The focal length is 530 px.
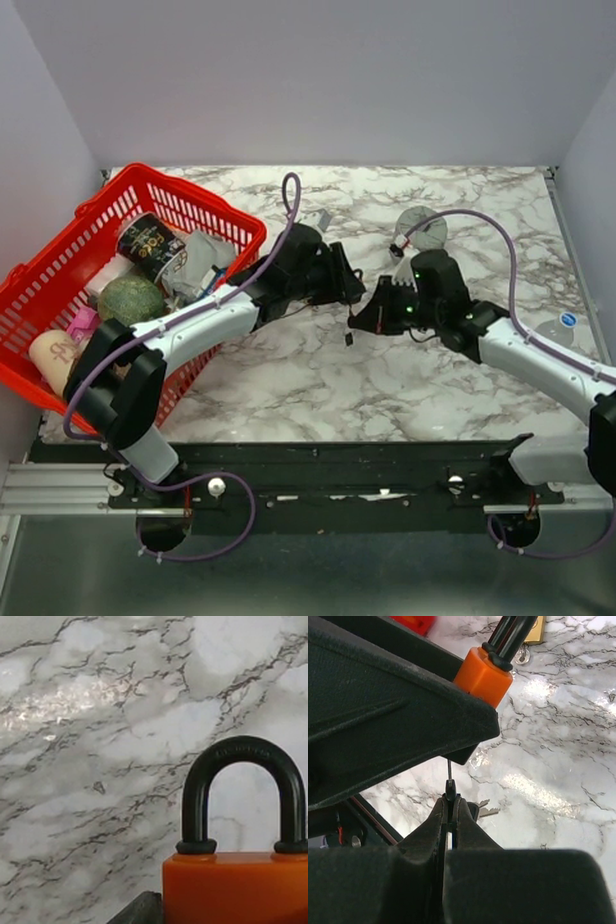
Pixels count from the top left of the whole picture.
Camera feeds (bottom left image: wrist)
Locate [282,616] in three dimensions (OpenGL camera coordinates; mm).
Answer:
(80, 95, -333)

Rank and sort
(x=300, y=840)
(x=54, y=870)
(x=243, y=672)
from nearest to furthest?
(x=300, y=840) → (x=54, y=870) → (x=243, y=672)

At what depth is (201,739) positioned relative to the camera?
0.302 meters

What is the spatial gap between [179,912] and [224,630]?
217mm

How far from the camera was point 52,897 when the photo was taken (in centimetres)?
26.1

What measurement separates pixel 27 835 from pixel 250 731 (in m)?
0.139

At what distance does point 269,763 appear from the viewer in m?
0.134

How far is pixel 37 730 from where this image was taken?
26.4 cm

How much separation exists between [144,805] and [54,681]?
0.239 feet

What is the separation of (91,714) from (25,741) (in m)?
0.034

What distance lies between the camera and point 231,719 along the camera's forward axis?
1.024 ft

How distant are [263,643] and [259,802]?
0.096m

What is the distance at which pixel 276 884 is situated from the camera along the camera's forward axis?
12.6cm

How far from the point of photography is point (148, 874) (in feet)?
0.931

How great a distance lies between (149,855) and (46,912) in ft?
0.192

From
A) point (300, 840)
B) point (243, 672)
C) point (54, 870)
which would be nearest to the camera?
point (300, 840)

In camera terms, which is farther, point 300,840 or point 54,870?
point 54,870

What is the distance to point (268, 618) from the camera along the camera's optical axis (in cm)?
32.8

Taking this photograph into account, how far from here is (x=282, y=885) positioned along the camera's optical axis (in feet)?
0.411

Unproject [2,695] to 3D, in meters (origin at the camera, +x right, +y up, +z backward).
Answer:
(-0.065, 0.032, -0.259)

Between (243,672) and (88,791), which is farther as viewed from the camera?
(243,672)

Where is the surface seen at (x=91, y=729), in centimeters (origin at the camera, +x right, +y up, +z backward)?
(-2.9, 1.9, -27.6)
